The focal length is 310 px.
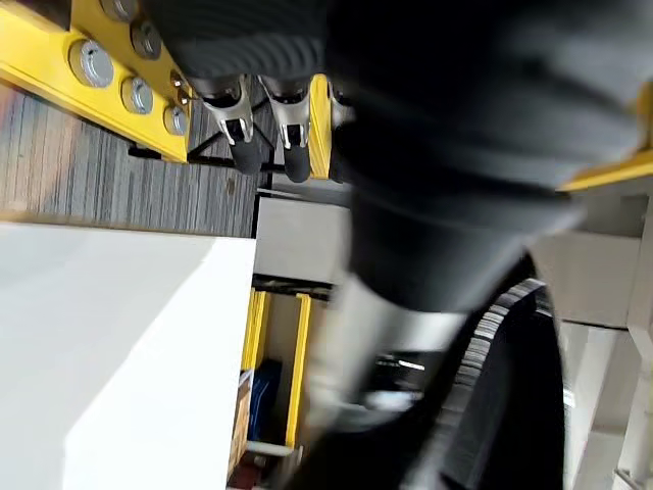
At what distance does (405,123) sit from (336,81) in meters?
0.021

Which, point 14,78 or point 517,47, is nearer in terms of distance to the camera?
point 517,47

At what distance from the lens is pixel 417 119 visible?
7.3 cm

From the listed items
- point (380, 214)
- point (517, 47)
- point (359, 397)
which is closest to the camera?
point (517, 47)

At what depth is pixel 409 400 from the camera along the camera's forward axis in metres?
0.134

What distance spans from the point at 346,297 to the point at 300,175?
10.0cm

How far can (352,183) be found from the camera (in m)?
0.088

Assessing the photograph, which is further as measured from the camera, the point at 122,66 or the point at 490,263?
the point at 122,66

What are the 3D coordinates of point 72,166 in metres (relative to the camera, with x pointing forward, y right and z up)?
(0.879, -0.750, 0.240)

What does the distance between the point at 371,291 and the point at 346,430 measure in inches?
2.65

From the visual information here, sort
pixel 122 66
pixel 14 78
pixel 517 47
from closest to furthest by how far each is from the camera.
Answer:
pixel 517 47 → pixel 14 78 → pixel 122 66

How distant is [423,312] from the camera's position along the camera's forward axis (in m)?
0.106

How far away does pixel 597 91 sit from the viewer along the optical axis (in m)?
0.069

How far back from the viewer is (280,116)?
5.09 inches

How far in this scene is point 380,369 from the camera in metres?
0.122

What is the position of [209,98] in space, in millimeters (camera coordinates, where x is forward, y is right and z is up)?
(103, -42, 51)

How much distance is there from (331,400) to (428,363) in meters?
0.044

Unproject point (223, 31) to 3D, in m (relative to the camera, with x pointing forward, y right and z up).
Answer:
(0.070, -0.025, 0.050)

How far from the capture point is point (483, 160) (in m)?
0.075

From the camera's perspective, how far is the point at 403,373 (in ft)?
0.406

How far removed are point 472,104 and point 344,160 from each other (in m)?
0.034

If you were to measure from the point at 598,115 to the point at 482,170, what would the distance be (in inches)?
1.06
